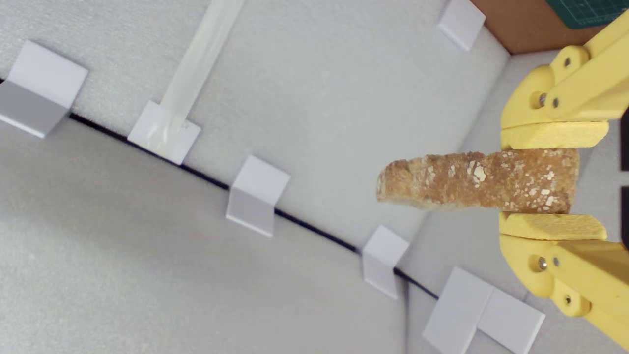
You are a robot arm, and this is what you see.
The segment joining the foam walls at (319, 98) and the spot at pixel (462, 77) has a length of 279 mm.
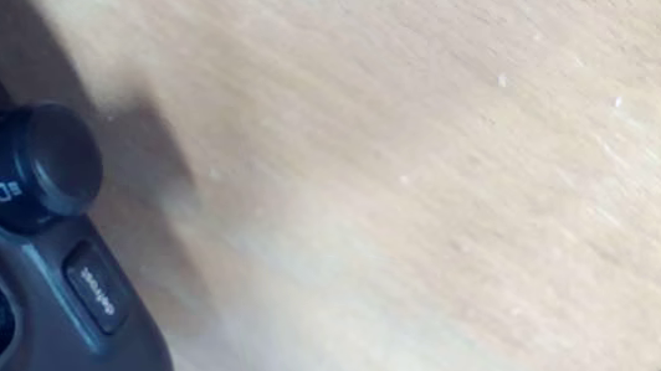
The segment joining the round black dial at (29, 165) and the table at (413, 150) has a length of 117 mm.
